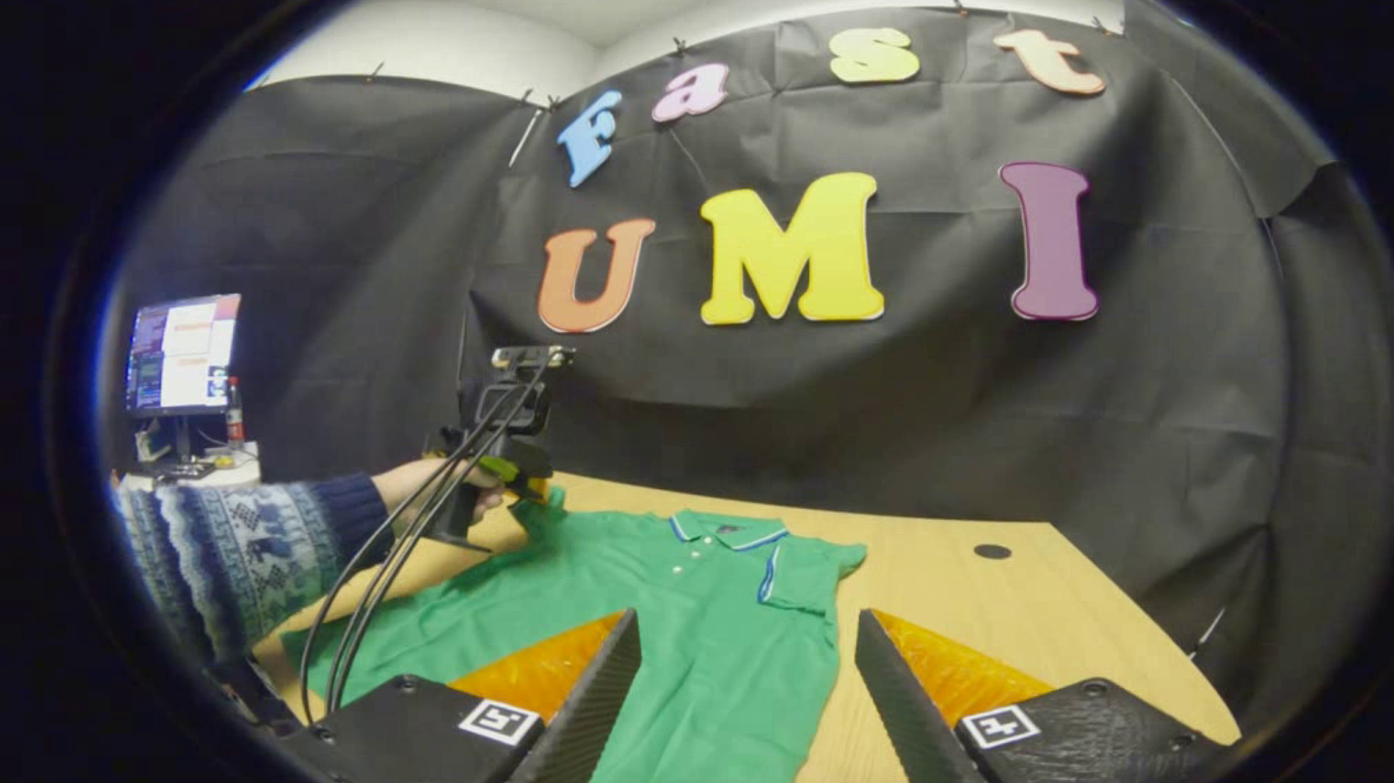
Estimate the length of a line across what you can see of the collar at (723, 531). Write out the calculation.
Actual size ≈ 14.6 cm
Opposite edges: (672, 526), (779, 538)
Size in the image = √((779 - 672)² + (538 - 526)²) = 108 px
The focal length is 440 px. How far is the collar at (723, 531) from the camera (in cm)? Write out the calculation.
Distance from the camera = focal length × actual size / size in the image = 440 × 14.6 / 108 = 59.5 cm
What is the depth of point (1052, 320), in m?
0.539
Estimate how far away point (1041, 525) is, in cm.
57.8
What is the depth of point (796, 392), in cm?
73.4
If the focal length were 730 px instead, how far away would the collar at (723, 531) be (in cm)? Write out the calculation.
Distance from the camera = focal length × actual size / size in the image = 730 × 14.6 / 108 = 98.7 cm
